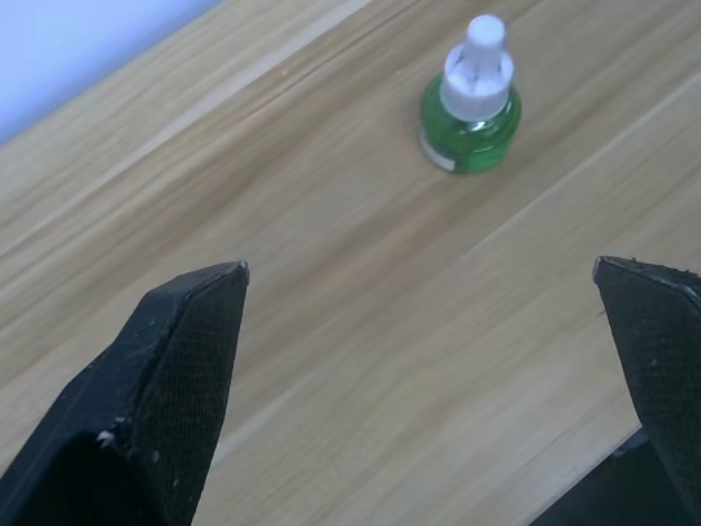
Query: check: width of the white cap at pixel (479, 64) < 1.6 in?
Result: yes
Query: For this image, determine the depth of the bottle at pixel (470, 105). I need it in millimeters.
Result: ~201 mm
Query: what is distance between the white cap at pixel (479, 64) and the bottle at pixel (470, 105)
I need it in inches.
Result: ~0.8 in
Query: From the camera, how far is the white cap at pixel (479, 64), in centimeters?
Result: ~18.2 cm
